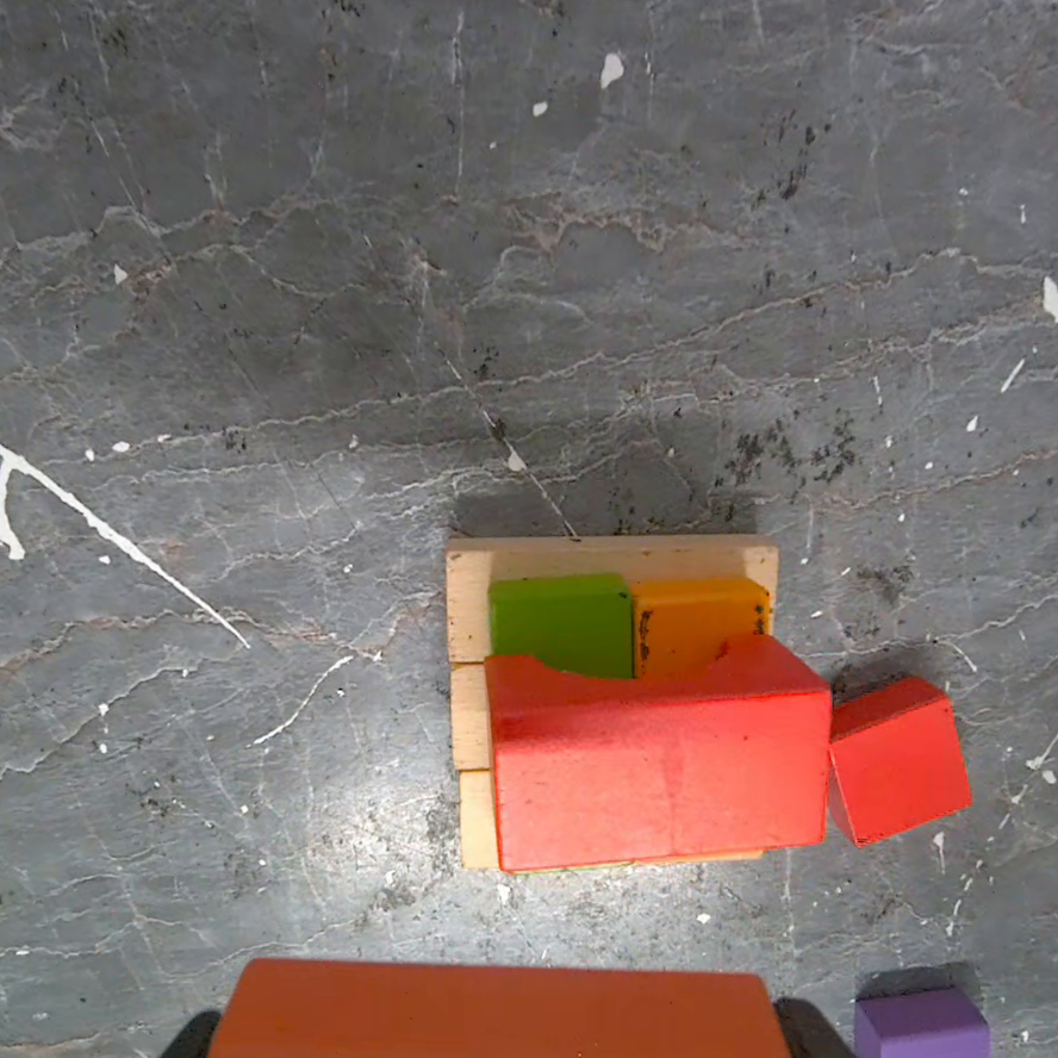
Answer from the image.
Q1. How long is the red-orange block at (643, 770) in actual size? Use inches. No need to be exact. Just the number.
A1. 2

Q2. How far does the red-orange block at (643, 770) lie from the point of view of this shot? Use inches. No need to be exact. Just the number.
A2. 6

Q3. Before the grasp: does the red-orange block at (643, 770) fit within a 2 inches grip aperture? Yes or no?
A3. yes

